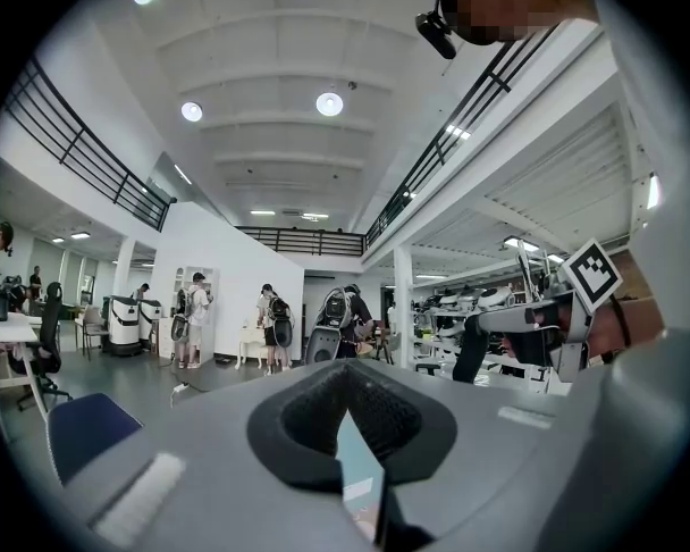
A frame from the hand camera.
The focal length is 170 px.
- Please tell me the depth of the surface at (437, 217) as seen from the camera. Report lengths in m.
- 1.981 metres
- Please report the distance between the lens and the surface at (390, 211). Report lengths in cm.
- 390.4 centimetres
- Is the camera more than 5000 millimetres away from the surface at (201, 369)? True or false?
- False
